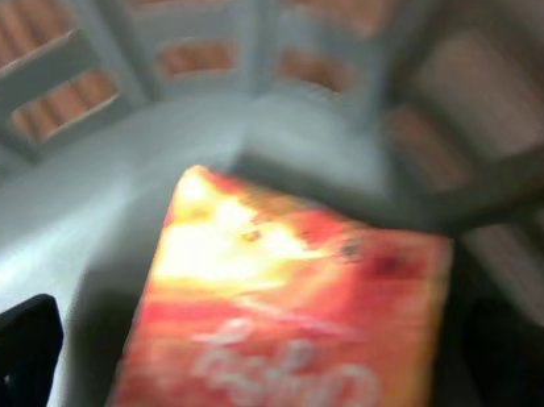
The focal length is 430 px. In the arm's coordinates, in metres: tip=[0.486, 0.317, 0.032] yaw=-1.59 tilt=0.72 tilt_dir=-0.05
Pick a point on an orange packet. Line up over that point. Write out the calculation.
Orange packet: pixel (291, 306)
Going straight down, the gripper lands at: (256, 321)
Gap right in the image ~ 0.006 m
Gap up in the image ~ 0.004 m
Image right, in the arm's axes = (cos(yaw), sin(yaw)) = (cos(-1.59), sin(-1.59)) = (-0.019, -1.000)
Image up, in the arm's axes = (-sin(yaw), cos(yaw)) = (1.000, -0.019)
Move = gap right * image right + gap up * image up = 0.006 * (-0.019, -1.000) + 0.004 * (1.000, -0.019) = (0.004, -0.006) m
Goal = tip + move = (0.486, 0.317) + (0.004, -0.006) = (0.490, 0.311) m
Length of the move = sqrt(0.004**2 + (-0.006)**2) = 0.007 m
Already lined up (within 0.02 m)? 0.007 < 0.02, so yes
